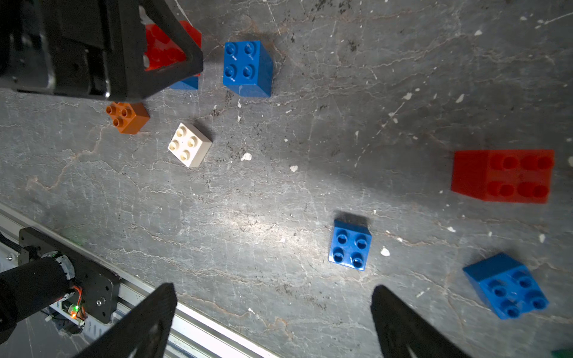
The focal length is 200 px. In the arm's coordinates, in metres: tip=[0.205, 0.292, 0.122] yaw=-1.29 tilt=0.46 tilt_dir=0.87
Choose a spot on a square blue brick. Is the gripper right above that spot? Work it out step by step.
Square blue brick: pixel (351, 236)
Going straight down, the gripper lands at: (307, 223)
Offset right in the picture ≈ 0.040 m
Offset up in the picture ≈ -0.002 m
Picture right, in the arm's axes = (cos(yaw), sin(yaw)) = (cos(-1.29), sin(-1.29)) = (0.277, -0.961)
Picture up, in the arm's axes = (-sin(yaw), cos(yaw)) = (0.961, 0.277)
Move = offset right × picture right + offset up × picture up = 0.040 × (0.277, -0.961) + (-0.002) × (0.961, 0.277) = (0.009, -0.039) m
New position = tip + move = (0.205, 0.292) + (0.009, -0.039) = (0.214, 0.253) m
Distance to move = √(0.009² + (-0.039)²) = 0.040 m
Lined up (within 0.02 m)? 0.040 ≥ 0.02, so no
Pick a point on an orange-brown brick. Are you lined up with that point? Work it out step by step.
Orange-brown brick: pixel (130, 117)
Going straight down, the gripper lands at: (307, 223)
Offset right in the picture ≈ -0.195 m
Offset up in the picture ≈ 0.102 m
Picture right, in the arm's axes = (cos(yaw), sin(yaw)) = (cos(-1.29), sin(-1.29)) = (0.277, -0.961)
Picture up, in the arm's axes = (-sin(yaw), cos(yaw)) = (0.961, 0.277)
Move = offset right × picture right + offset up × picture up = -0.195 × (0.277, -0.961) + 0.102 × (0.961, 0.277) = (0.044, 0.216) m
New position = tip + move = (0.205, 0.292) + (0.044, 0.216) = (0.249, 0.508) m
Distance to move = √(0.044² + 0.216²) = 0.220 m
Lined up (within 0.02 m)? 0.220 ≥ 0.02, so no
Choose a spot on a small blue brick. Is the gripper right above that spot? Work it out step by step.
Small blue brick: pixel (508, 290)
Going straight down, the gripper lands at: (307, 223)
Offset right in the picture ≈ 0.151 m
Offset up in the picture ≈ -0.029 m
Picture right, in the arm's axes = (cos(yaw), sin(yaw)) = (cos(-1.29), sin(-1.29)) = (0.277, -0.961)
Picture up, in the arm's axes = (-sin(yaw), cos(yaw)) = (0.961, 0.277)
Move = offset right × picture right + offset up × picture up = 0.151 × (0.277, -0.961) + (-0.029) × (0.961, 0.277) = (0.014, -0.153) m
New position = tip + move = (0.205, 0.292) + (0.014, -0.153) = (0.219, 0.139) m
Distance to move = √(0.014² + (-0.153)²) = 0.154 m
Lined up (within 0.02 m)? 0.154 ≥ 0.02, so no
